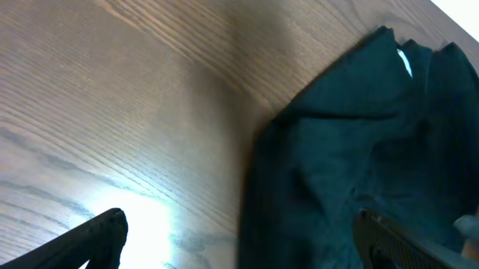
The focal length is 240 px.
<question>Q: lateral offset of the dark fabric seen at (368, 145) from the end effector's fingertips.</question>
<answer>Something like 21.3 cm to the right.</answer>
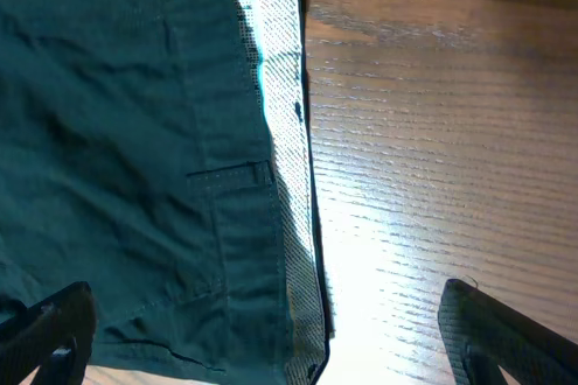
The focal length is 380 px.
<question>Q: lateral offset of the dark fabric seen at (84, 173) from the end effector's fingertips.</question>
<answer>Something like 11.0 cm to the left.</answer>
